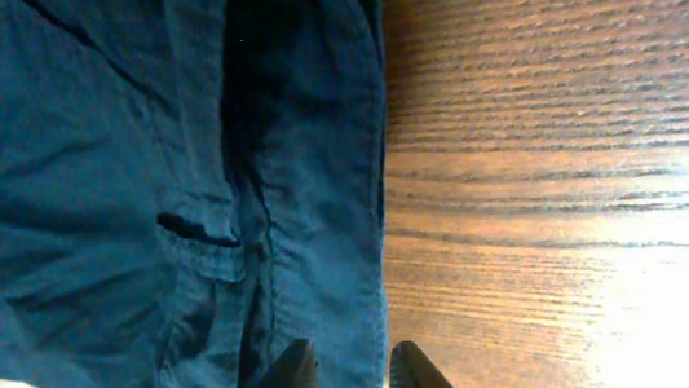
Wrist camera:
Say the depth of point (591, 325).
[A] 7.3 in
[B] 4.7 in
B
What's the camera's distance to the shorts located at (97, 197)?
[A] 10.0 in
[B] 16.0 in
[C] 6.3 in
[D] 25.6 in
C
Is it point (477, 20) or point (591, 355) that's closer to the camera?
[A] point (591, 355)
[B] point (477, 20)
B
Which is nearer to the camera, would you say: point (370, 226) or point (144, 204)?
[A] point (144, 204)
[B] point (370, 226)
B
distance camera point (528, 221)
[A] 1.0 in
[B] 9.7 in
[C] 4.5 in
[D] 2.1 in
C
